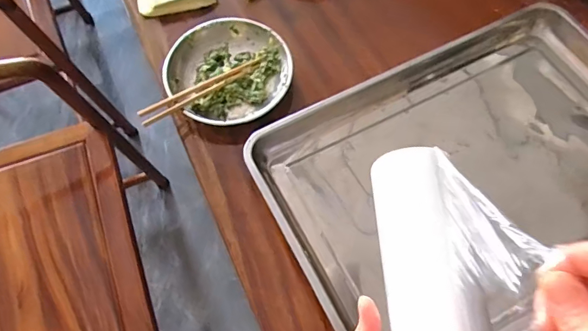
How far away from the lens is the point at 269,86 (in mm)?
663

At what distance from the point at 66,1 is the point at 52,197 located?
0.784 m

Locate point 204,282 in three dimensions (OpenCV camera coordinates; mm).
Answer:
(-246, 322, 1175)

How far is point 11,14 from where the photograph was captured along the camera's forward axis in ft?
2.718

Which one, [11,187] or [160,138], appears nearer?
[11,187]

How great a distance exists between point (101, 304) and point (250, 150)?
17.91 inches

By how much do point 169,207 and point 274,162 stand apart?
745 millimetres

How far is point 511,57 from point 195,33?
20.30 inches

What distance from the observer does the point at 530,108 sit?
66.5 centimetres

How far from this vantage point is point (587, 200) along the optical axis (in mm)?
604

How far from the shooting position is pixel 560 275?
219 millimetres

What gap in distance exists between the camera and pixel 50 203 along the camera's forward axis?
88.1 centimetres

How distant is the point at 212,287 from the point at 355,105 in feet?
2.481

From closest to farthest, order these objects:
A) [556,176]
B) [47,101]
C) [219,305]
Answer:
[556,176] < [219,305] < [47,101]

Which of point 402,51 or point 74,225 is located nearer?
point 402,51

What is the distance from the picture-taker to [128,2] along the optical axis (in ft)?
2.411

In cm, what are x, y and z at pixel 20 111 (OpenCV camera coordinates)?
(-85.9, -17.1, 130.3)

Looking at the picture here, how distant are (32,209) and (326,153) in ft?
2.105

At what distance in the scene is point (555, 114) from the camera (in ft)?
2.148

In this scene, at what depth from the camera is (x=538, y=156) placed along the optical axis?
624 mm

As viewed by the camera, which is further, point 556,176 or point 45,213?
point 45,213

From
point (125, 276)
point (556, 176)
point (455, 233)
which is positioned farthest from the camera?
point (125, 276)

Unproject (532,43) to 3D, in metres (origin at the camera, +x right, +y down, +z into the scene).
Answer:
(0.395, -0.202, 0.709)
